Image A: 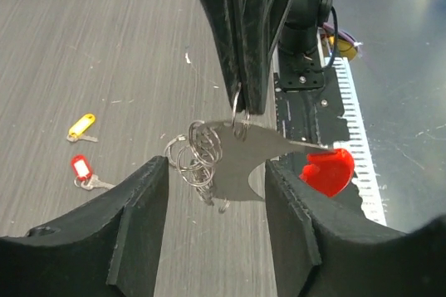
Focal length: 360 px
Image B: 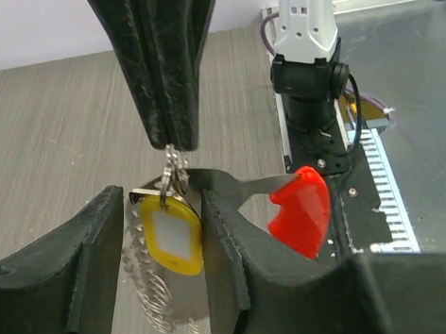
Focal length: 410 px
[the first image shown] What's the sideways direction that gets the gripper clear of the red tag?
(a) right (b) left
(a) right
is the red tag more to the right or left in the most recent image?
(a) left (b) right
(b) right
